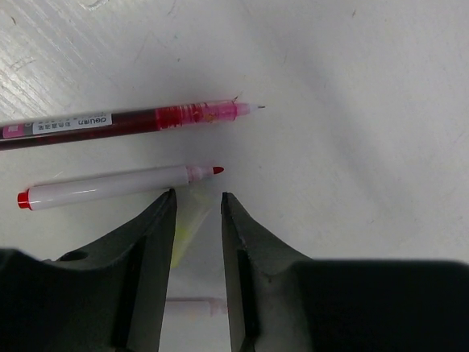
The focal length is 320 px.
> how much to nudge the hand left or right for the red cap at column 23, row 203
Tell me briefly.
Roughly 2.9 in to the left.
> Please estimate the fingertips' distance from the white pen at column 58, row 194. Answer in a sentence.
That's about 2.4 in.
